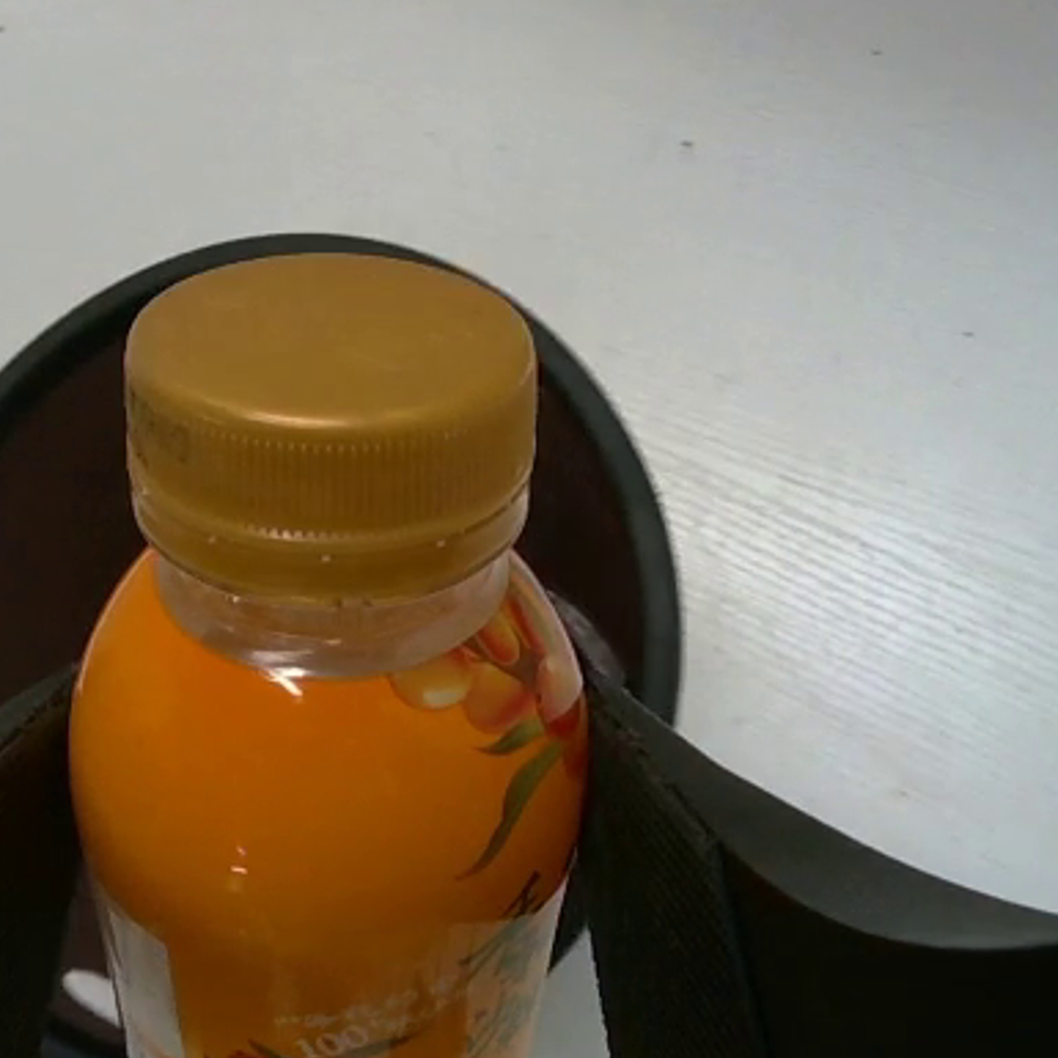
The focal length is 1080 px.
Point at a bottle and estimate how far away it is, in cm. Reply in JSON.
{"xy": [328, 740], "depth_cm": 10.4}
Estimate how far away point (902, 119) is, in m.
0.47
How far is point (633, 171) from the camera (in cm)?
50.4
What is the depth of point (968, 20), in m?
0.47
